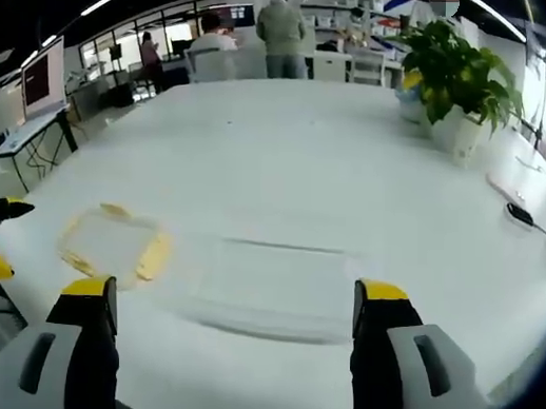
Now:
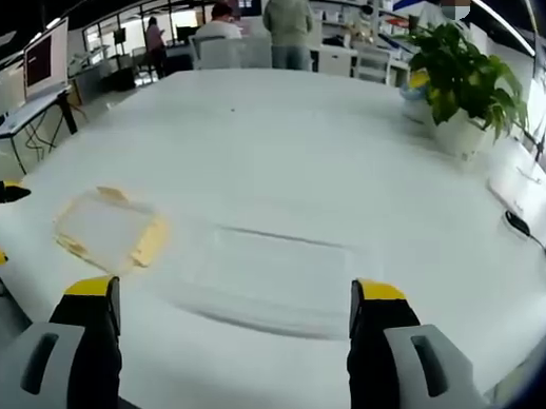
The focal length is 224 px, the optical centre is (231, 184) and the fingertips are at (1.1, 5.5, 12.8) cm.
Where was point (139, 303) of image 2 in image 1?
[144, 315]
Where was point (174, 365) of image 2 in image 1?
[179, 374]
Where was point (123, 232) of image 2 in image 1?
[127, 247]
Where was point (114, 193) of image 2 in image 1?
[117, 209]
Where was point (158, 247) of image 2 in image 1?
[161, 261]
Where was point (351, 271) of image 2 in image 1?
[352, 276]
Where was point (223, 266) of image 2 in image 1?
[227, 277]
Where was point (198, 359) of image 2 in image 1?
[204, 368]
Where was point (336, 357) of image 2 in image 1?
[339, 361]
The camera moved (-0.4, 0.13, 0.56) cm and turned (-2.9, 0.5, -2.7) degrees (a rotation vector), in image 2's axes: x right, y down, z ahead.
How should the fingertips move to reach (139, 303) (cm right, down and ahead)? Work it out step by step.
In image 1: (144, 315)
Lens distortion: too large to triangulate
Depth ≈ 19.4 cm
Right of the camera ≈ -9.5 cm
Down from the camera ≈ 12.3 cm
From the fingertips = (right, down, depth) − fingertips = (-9.5, 12.3, 19.4) − (1.1, 5.5, 12.8) = (-10.6, 6.8, 6.6) cm
Would the fingertips close on that exact spot? no
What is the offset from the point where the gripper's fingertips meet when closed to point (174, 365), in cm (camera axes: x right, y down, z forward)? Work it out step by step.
In image 1: (179, 374)
Lens distortion: too large to triangulate
Depth ≈ 14.5 cm
Right of the camera ≈ -5.0 cm
Down from the camera ≈ 16.1 cm
From the fingertips = (right, down, depth) − fingertips = (-5.0, 16.1, 14.5) − (1.1, 5.5, 12.8) = (-6.1, 10.6, 1.7) cm
Would the fingertips close on that exact spot? no
